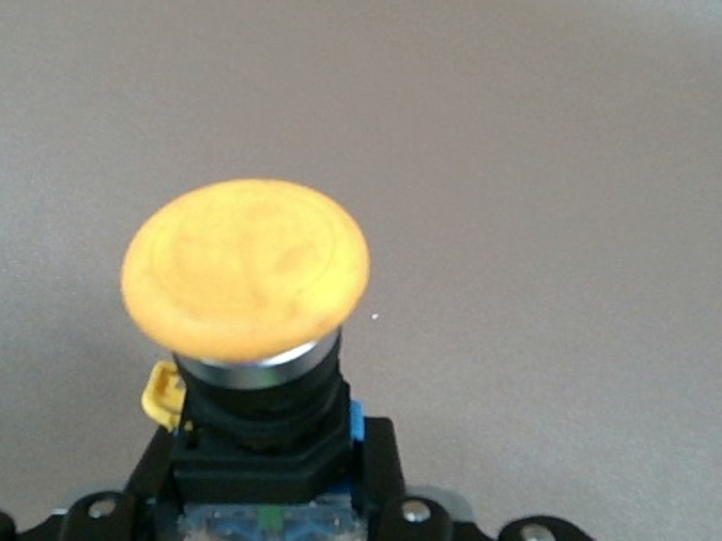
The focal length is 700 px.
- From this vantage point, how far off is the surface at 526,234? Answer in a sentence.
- The surface at 526,234 has a depth from the camera of 0.294 m.
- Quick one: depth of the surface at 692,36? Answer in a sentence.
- The z-distance from the camera to the surface at 692,36 is 0.322 m.
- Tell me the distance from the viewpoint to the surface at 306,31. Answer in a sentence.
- Judging by eye, the surface at 306,31 is 0.303 m from the camera.
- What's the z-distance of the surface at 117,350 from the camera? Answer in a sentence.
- Measured from the camera, the surface at 117,350 is 0.266 m away.
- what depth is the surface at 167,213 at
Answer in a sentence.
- The surface at 167,213 is at a depth of 0.108 m.
